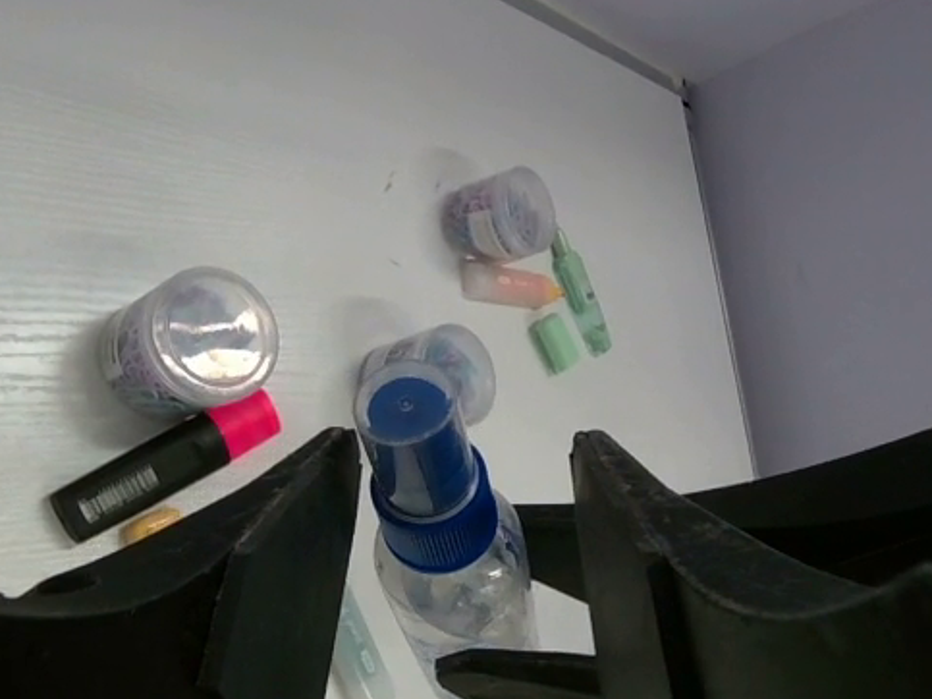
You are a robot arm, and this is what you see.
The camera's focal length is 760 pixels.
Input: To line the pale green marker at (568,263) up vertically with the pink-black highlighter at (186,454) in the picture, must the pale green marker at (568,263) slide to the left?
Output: yes
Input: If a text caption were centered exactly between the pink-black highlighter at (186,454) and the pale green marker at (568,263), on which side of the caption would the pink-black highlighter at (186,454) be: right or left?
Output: left
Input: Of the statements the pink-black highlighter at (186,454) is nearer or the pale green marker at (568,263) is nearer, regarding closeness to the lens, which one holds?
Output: the pink-black highlighter is nearer
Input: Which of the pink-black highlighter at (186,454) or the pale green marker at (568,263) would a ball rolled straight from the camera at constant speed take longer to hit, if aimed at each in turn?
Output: the pale green marker
